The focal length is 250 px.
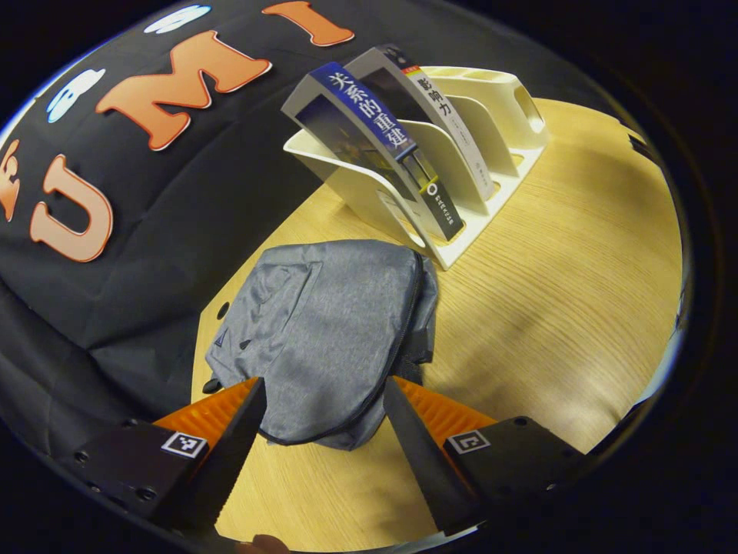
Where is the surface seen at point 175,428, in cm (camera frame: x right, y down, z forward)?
(-7.3, 7.1, 5.7)

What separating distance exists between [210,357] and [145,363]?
1.766 feet

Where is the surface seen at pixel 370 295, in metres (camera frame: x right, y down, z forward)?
(0.002, 0.020, 0.243)

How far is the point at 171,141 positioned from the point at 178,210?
20.2 cm

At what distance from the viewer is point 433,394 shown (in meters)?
0.12

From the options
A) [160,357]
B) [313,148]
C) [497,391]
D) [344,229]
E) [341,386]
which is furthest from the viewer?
[160,357]

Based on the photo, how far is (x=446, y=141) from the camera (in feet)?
0.64

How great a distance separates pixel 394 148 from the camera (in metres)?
0.19

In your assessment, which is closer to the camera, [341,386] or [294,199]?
[341,386]

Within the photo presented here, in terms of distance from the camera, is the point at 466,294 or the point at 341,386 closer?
the point at 341,386

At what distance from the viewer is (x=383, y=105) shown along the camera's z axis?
16.3cm

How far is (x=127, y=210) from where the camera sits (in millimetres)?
348

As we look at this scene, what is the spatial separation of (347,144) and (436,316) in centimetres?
22.5

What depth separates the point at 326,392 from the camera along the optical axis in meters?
0.20

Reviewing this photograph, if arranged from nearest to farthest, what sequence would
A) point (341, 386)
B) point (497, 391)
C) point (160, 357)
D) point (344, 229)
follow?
point (497, 391), point (341, 386), point (344, 229), point (160, 357)

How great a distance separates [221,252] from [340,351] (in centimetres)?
54.5

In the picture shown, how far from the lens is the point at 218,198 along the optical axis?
49.6 centimetres

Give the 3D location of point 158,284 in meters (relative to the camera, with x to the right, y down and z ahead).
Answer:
(-0.589, 0.021, 0.509)

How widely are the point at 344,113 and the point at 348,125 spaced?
20mm

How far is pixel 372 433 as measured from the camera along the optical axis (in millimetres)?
179

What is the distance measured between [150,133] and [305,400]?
0.65 metres

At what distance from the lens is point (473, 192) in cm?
24.3

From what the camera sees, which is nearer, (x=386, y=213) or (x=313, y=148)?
(x=386, y=213)
